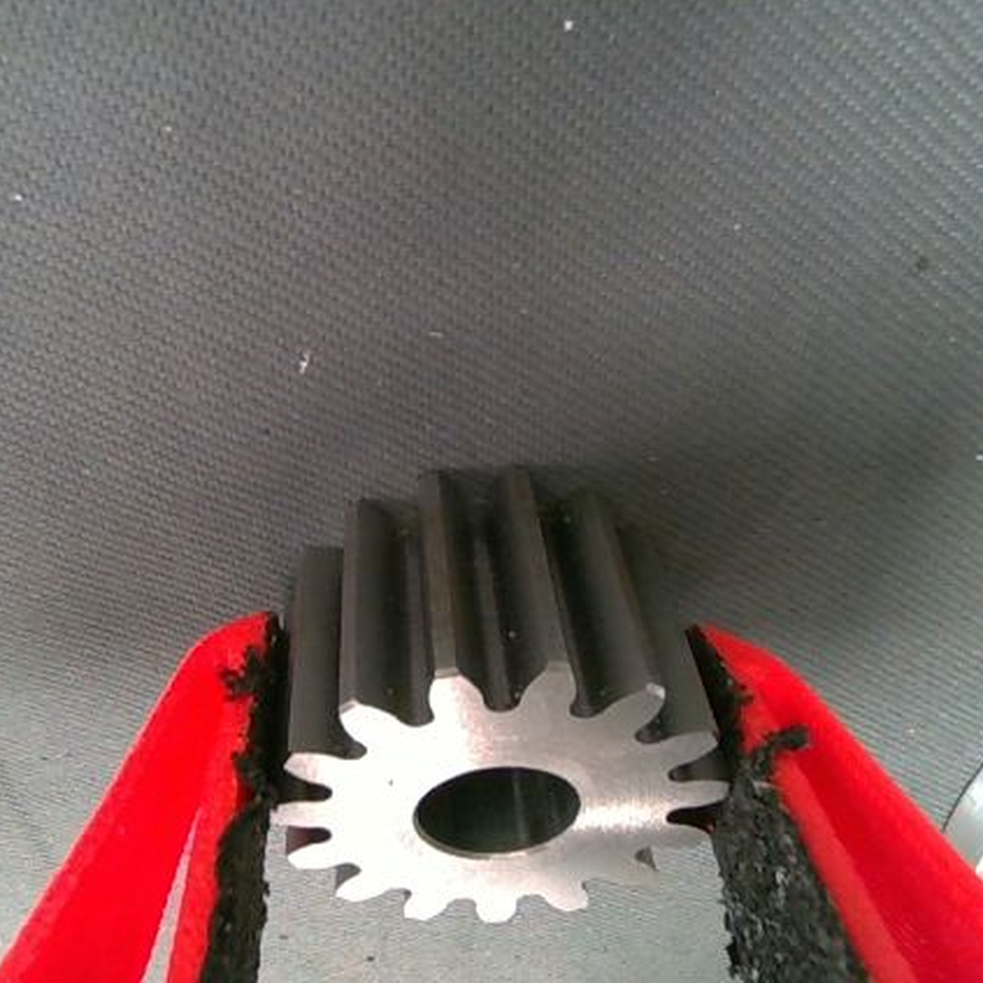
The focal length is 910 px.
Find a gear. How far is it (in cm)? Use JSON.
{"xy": [524, 744], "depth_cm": 7.5}
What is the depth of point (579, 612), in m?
0.08
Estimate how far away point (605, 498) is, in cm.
9.1
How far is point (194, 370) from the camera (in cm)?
8.0
